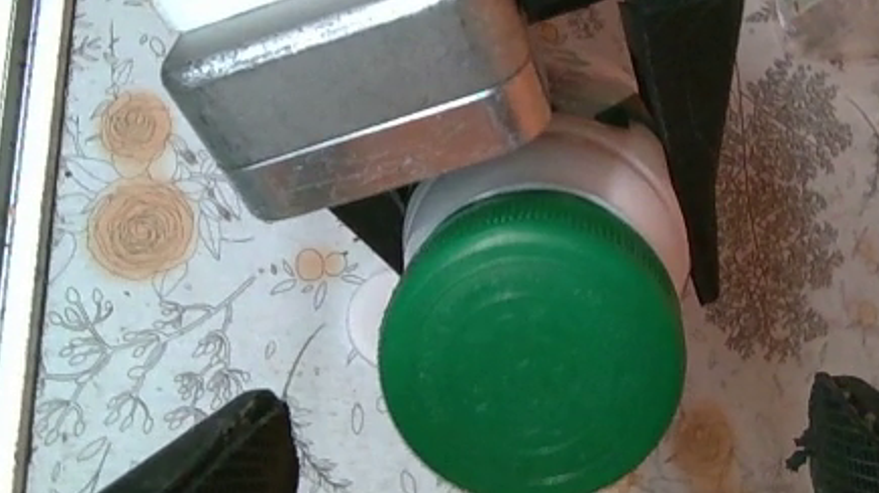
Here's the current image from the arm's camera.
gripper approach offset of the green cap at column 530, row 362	0.7 centimeters.
